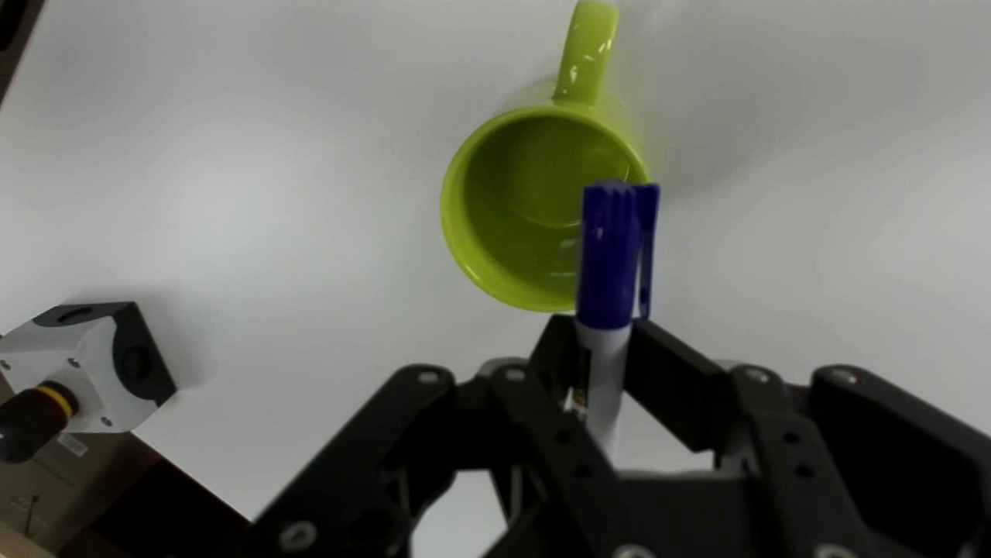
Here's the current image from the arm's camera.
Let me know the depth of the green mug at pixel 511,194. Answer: Approximately 315 millimeters.
